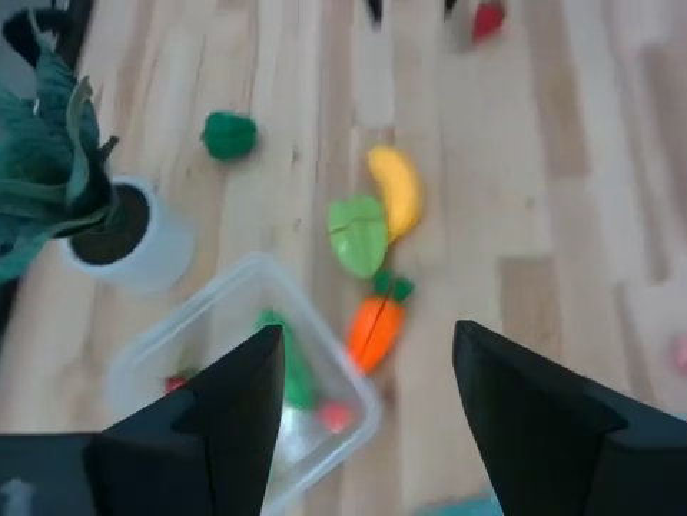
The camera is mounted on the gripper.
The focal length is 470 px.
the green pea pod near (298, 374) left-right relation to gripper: Left
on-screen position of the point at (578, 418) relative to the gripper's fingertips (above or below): Below
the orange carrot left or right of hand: Right
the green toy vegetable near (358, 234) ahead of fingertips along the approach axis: 28.9 cm
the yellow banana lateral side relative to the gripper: Right
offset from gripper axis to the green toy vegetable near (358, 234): Right by 1.9 cm, then down by 5.9 cm
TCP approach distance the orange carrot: 23.5 cm
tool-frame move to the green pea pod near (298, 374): Left by 3.1 cm, then down by 15.7 cm, then forward by 22.4 cm
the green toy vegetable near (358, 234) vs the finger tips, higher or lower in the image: Higher
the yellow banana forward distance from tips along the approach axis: 32.6 cm
